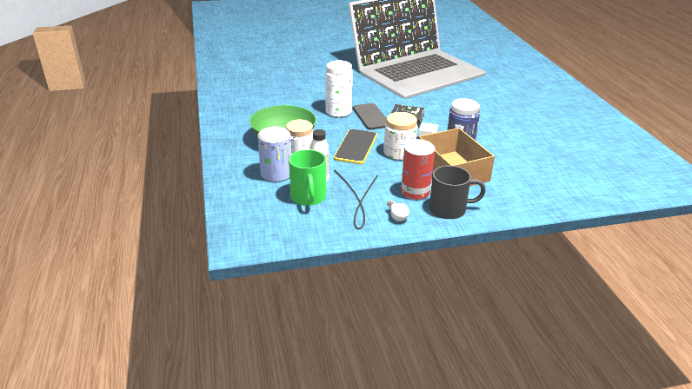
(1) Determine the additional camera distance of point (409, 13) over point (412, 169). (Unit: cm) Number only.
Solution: 69
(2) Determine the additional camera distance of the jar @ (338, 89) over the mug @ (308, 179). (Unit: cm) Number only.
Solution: 34
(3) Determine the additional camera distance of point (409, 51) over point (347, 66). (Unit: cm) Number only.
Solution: 41
